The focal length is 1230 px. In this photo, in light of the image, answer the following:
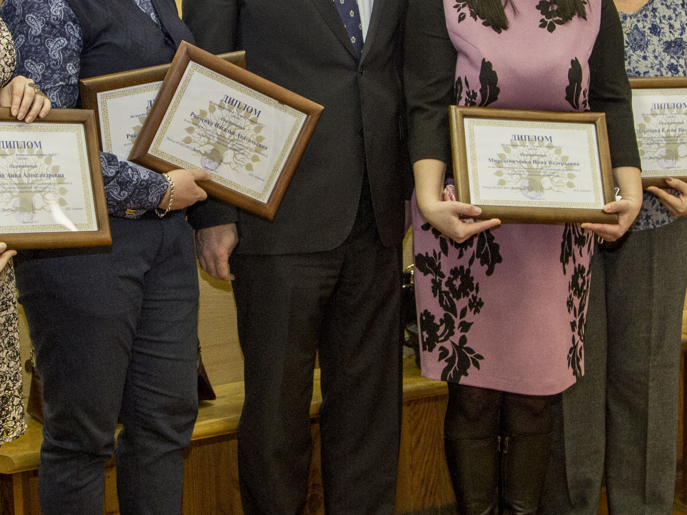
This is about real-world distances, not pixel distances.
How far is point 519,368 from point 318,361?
22.2 inches

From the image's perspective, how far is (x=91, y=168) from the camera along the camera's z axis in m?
1.85

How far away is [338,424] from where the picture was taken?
237 cm

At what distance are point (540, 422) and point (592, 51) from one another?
0.72 metres

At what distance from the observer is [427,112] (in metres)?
2.22

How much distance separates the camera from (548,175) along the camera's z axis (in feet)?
7.05

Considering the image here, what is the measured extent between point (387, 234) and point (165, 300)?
0.44 meters

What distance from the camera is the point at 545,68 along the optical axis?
2.23m

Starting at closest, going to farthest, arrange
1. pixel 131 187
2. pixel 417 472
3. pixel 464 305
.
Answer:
pixel 131 187 → pixel 464 305 → pixel 417 472

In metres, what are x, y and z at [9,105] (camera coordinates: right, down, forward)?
(-0.49, -0.22, 1.80)

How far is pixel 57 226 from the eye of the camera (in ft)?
5.89

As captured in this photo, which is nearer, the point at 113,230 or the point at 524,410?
the point at 113,230

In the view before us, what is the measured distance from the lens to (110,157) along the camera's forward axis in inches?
76.0

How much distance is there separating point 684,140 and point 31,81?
1289 millimetres

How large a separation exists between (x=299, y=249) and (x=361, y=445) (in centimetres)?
43

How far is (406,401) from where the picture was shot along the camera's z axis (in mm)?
2859

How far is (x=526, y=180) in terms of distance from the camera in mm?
2136

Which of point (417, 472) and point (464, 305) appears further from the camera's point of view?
point (417, 472)

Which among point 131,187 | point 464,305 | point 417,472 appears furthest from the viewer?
point 417,472

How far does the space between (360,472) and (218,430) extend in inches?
13.1

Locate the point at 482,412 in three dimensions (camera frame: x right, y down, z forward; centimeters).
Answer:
(26, 29, 238)

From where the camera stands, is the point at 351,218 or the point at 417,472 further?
the point at 417,472

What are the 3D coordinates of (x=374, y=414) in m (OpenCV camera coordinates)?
(0.06, 0.30, 2.38)
